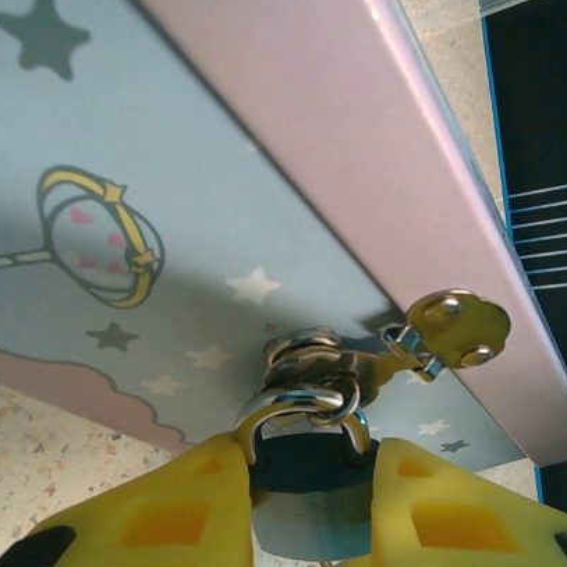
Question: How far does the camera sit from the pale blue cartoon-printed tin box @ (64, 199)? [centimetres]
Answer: I'd say 6.8 centimetres.

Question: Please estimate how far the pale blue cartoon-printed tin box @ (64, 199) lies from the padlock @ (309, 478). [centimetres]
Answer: They're about 5.3 centimetres apart.

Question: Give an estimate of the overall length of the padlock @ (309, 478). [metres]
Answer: 0.029 metres end to end.

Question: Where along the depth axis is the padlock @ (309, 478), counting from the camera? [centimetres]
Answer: About 8.3 centimetres from the camera.

